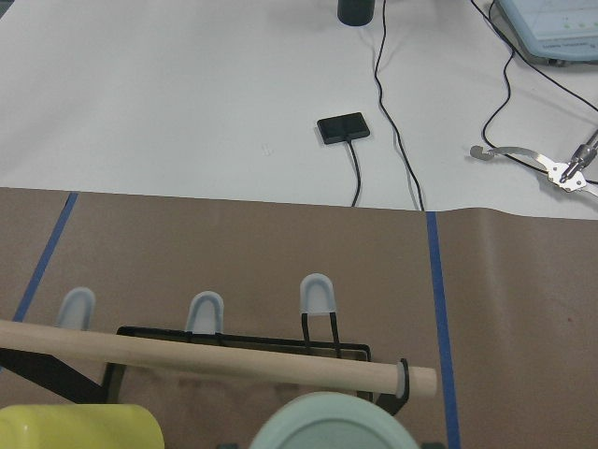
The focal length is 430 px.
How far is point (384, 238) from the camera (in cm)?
45.6
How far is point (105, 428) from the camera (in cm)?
24.0
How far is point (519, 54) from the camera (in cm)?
78.2
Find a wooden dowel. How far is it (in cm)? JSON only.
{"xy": [275, 367], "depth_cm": 21.1}
